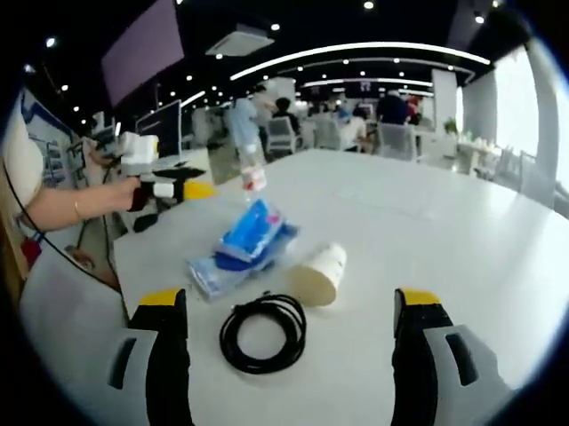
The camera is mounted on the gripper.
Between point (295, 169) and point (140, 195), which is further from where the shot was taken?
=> Point (295, 169).
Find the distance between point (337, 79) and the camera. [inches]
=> 175.6 inches.
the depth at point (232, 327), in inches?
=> 7.8 inches.
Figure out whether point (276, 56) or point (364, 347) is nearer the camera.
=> Point (364, 347).
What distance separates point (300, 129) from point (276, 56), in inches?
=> 97.6 inches.
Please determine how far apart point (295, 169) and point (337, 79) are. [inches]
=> 211.3 inches.
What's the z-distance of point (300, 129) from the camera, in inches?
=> 112.0 inches.
